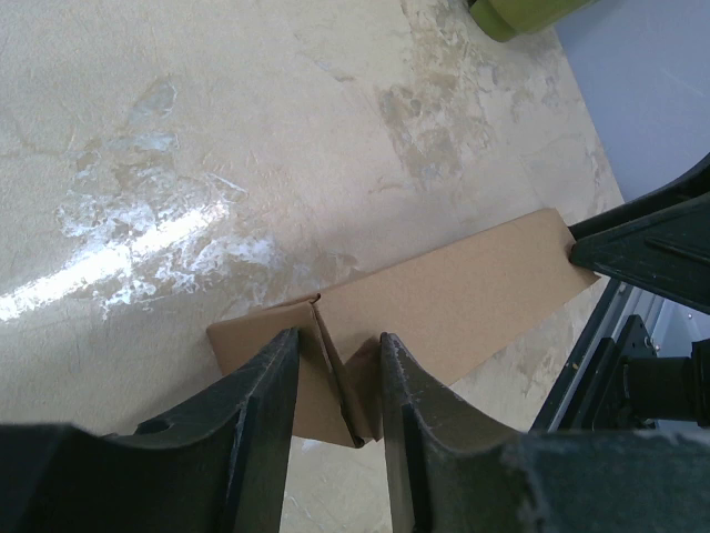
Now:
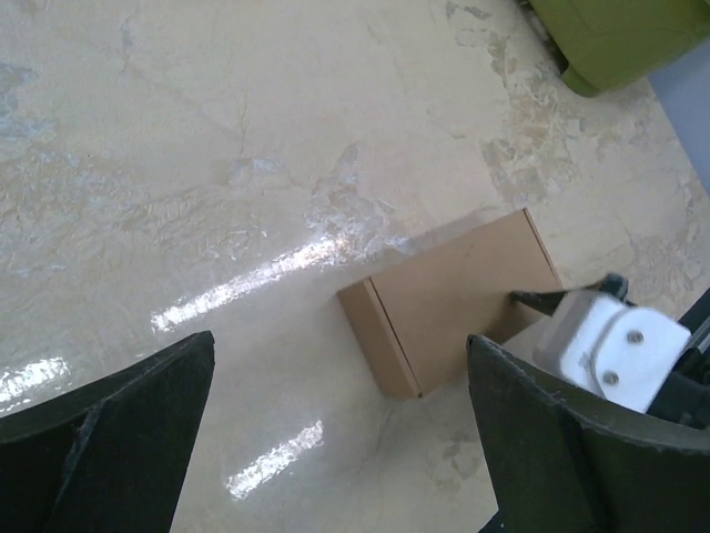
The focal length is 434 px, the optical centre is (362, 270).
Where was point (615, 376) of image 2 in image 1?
out of view
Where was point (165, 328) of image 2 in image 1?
out of view
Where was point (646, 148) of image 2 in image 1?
[557, 109]
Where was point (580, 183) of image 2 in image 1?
[496, 151]
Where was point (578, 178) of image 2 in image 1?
[494, 143]
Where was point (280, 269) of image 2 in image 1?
[0, 327]
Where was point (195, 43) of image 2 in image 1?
out of view
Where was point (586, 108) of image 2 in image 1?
[498, 54]
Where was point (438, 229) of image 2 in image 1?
[319, 222]
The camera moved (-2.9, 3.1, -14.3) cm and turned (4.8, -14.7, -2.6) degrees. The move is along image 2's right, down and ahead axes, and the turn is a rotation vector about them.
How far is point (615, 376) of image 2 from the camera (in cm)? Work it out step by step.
Match in image 1: out of view, so can't triangulate
Depth ≈ 17.8 cm
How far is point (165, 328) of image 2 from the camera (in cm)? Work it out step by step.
Match in image 1: out of view, so can't triangulate
Depth ≈ 28.7 cm
